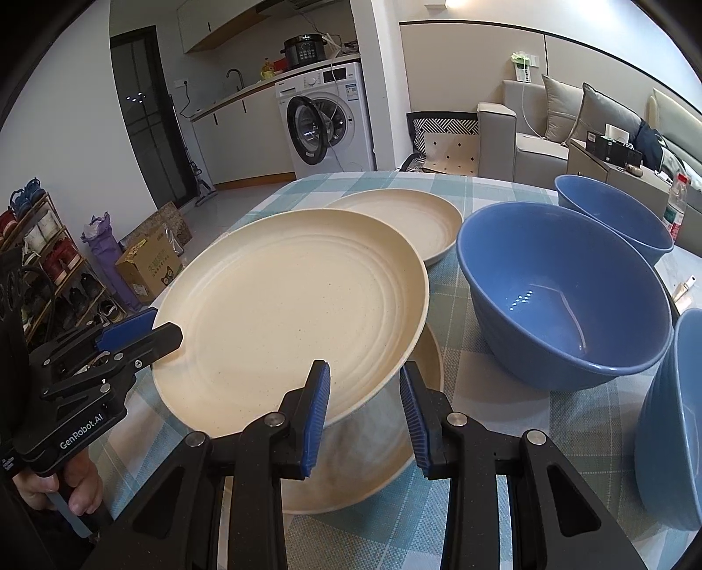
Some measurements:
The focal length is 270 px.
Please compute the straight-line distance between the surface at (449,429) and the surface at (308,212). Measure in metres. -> 0.205 metres
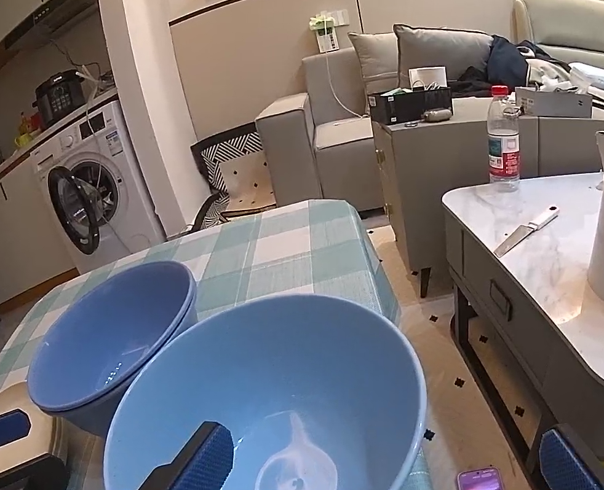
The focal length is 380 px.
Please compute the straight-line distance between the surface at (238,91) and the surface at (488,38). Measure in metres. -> 1.343 metres
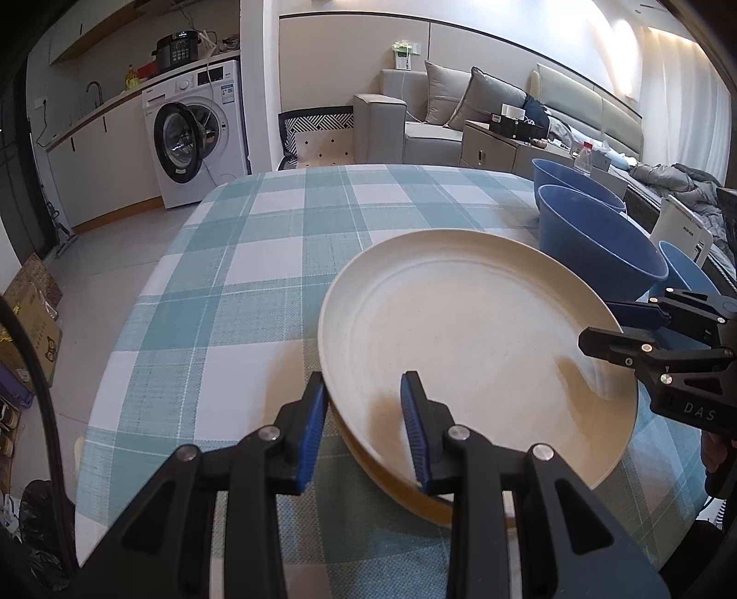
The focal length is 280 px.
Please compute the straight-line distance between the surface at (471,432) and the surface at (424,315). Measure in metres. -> 0.109 metres
